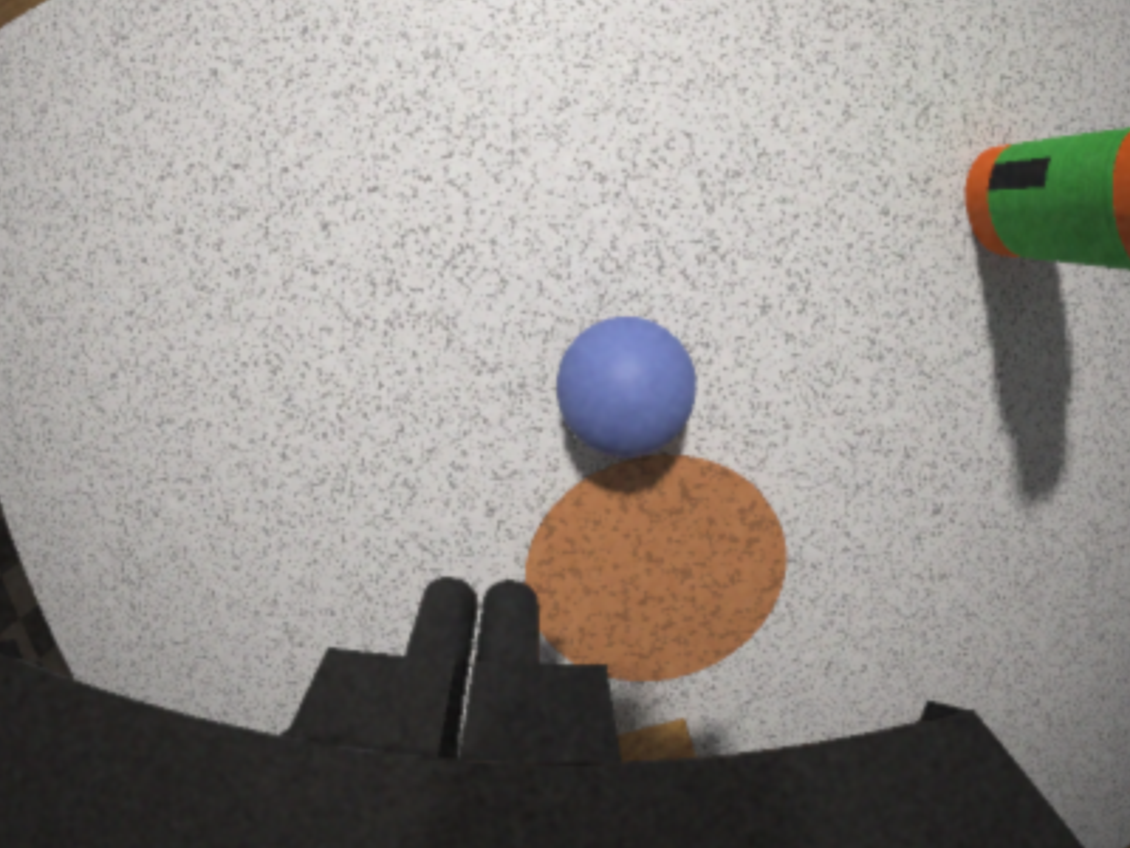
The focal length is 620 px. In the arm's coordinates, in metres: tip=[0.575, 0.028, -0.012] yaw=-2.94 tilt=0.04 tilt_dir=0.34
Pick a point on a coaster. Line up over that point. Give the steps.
Coaster: at (656, 566)
Going straight down, the gripper lands at: (512, 465)
Offset right in the image ≈ 0.054 m
Offset up in the image ≈ -0.037 m
Image right, in the arm's axes = (cos(yaw), sin(yaw)) = (cos(-2.94), sin(-2.94)) = (-0.980, -0.200)
Image up, in the arm's axes = (-sin(yaw), cos(yaw)) = (0.200, -0.980)
Move = offset right * image right + offset up * image up = 0.054 * (-0.980, -0.200) + (-0.037) * (0.200, -0.980) = (-0.060, 0.025) m
Goal = tip + move = (0.575, 0.028) + (-0.060, 0.025) = (0.515, 0.053) m
Length of the move = sqrt((-0.060)^2 + 0.025^2) = 0.065 m
Lined up to begin with (within 0.02 m)? 0.065 >= 0.02, so no
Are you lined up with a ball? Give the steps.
Ball: at (625, 385)
Going straight down, the gripper lands at: (512, 465)
Offset right in the image ≈ 0.033 m
Offset up in the image ≈ 0.041 m
Image right, in the arm's axes = (cos(yaw), sin(yaw)) = (cos(-2.94), sin(-2.94)) = (-0.980, -0.200)
Image up, in the arm's axes = (-sin(yaw), cos(yaw)) = (0.200, -0.980)
Move = offset right * image right + offset up * image up = 0.033 * (-0.980, -0.200) + 0.041 * (0.200, -0.980) = (-0.024, -0.047) m
Goal = tip + move = (0.575, 0.028) + (-0.024, -0.047) = (0.551, -0.019) m
Length of the move = sqrt((-0.024)^2 + (-0.047)^2) = 0.053 m
Lined up (within 0.02 m)? 0.053 >= 0.02, so no
